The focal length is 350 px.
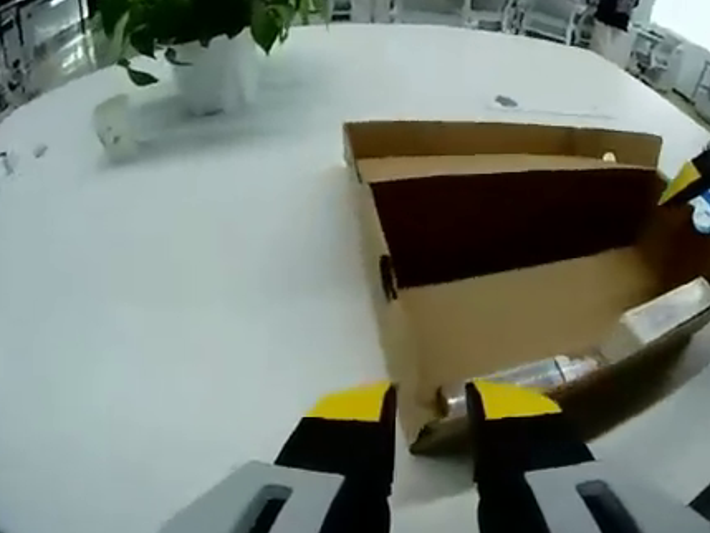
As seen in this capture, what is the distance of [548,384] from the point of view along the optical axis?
0.185m

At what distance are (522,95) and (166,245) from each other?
608 mm

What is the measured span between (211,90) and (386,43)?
0.470 meters

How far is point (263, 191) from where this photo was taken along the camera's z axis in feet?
1.172

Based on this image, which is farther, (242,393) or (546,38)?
(546,38)

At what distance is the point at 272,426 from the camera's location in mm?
210

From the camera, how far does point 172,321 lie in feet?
0.854

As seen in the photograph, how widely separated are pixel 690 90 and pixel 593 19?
221.1 centimetres

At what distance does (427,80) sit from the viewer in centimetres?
55.3

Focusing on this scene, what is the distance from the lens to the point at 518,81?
1.883ft

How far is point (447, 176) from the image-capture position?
22.2cm

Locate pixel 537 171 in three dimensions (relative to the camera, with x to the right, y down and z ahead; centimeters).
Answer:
(13.3, -7.0, 22.6)

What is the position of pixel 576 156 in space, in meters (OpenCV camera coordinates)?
(0.276, -0.137, 0.359)

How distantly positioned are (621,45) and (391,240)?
4248 mm

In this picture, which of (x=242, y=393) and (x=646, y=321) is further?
(x=242, y=393)

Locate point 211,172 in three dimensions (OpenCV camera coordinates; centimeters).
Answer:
(-17.7, -10.4, 38.4)

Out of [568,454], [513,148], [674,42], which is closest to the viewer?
[568,454]

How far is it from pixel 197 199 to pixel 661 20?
20.345 ft

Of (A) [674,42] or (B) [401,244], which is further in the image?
(A) [674,42]

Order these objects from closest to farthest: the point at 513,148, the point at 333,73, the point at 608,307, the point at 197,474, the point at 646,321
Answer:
the point at 646,321
the point at 197,474
the point at 608,307
the point at 513,148
the point at 333,73

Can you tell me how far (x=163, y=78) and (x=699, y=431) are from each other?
103.9 centimetres

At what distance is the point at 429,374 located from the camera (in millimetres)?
225

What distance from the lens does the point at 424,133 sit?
35.3cm
